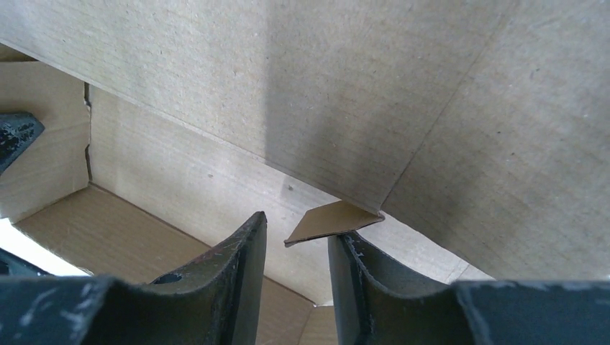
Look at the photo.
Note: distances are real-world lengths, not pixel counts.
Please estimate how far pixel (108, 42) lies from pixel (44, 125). 9.3 cm.
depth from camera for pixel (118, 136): 18.8 cm.
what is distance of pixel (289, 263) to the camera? 18.8 cm.
